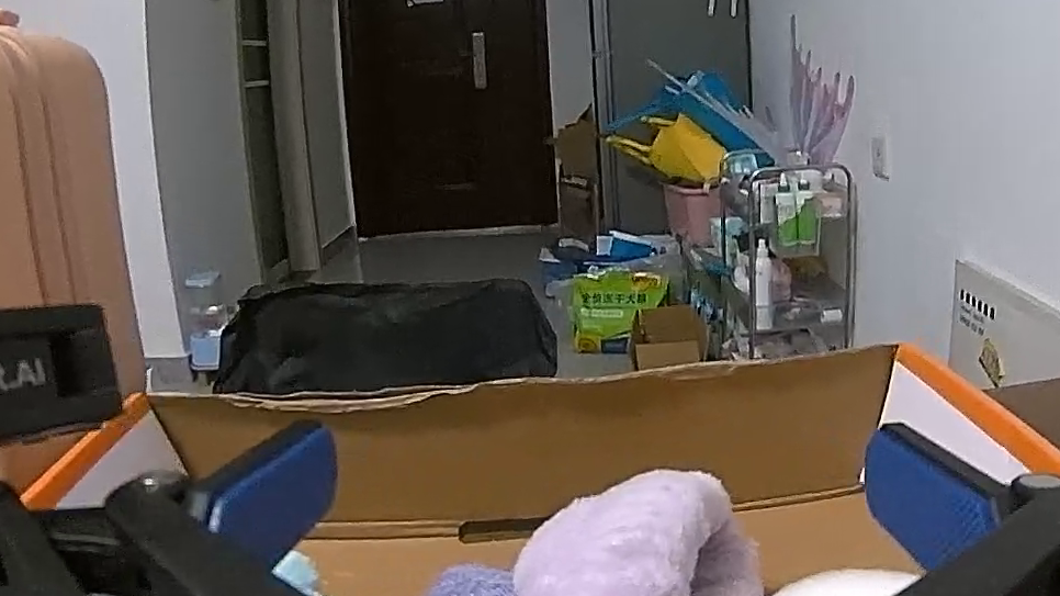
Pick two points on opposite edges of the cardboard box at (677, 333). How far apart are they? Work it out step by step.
True span: about 19.8 cm
Endpoints: (632, 340), (707, 330)
Apparent span = sqrt((707 - 632)^2 + (340 - 330)^2) = 76 px
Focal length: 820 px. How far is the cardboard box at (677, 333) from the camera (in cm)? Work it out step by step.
Depth = focal length * true span / apparent span = 820 * 19.8 / 76 = 213.6 cm
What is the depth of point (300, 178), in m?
3.748
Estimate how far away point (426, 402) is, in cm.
31.5
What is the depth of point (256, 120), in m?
3.414
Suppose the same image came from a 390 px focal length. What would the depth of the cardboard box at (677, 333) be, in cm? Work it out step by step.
Depth = focal length * true span / apparent span = 390 * 19.8 / 76 = 101.6 cm
